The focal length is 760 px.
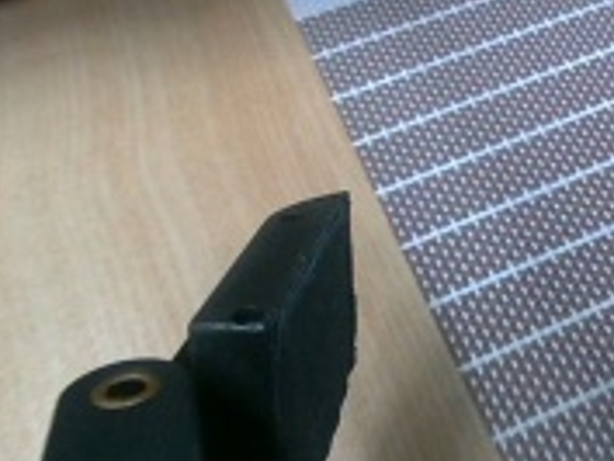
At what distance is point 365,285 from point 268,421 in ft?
0.213

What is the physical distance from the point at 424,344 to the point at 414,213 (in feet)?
0.086

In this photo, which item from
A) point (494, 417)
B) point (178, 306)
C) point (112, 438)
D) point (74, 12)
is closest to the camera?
point (112, 438)

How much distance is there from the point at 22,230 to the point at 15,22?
0.190 feet

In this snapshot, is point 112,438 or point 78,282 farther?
point 78,282

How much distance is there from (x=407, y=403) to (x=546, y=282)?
32mm

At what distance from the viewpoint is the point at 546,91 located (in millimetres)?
149

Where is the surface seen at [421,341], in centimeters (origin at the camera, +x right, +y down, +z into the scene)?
(2.0, 1.9, 12.7)

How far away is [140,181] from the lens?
0.156 meters

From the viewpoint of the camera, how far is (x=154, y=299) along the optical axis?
14.1 centimetres

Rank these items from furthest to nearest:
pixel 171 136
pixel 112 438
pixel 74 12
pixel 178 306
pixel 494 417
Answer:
pixel 74 12 > pixel 171 136 > pixel 178 306 > pixel 494 417 > pixel 112 438

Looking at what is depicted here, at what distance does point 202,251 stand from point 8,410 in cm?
4.0

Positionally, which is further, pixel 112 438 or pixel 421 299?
pixel 421 299

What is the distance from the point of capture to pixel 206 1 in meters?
0.180

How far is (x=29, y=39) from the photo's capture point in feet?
0.597

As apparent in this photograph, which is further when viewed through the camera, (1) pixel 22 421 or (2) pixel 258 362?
(1) pixel 22 421

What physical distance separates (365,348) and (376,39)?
0.071 metres

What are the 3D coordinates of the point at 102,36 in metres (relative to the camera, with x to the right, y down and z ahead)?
(-0.044, -0.043, 0.179)

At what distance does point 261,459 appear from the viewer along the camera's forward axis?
2.87 inches

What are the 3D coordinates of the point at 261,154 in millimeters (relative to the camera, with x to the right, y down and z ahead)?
(-8, -15, 154)

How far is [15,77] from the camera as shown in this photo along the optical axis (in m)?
0.177

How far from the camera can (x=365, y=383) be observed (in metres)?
0.125

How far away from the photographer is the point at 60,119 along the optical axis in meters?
0.168
